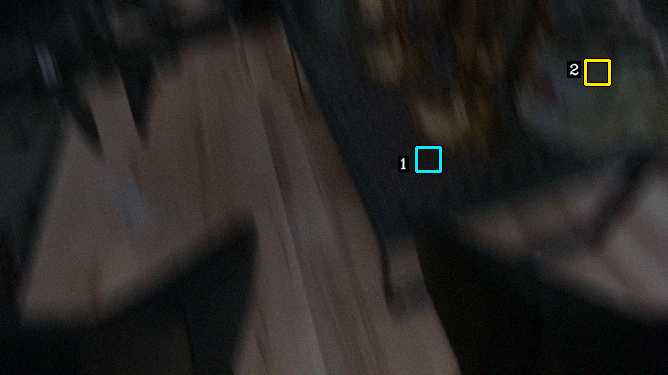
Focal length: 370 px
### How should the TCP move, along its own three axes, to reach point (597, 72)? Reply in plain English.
Should be 15.0 centimetres right, 3.5 centimetres up and 11.6 centimetres forward.

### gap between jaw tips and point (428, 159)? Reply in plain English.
18.5 centimetres.

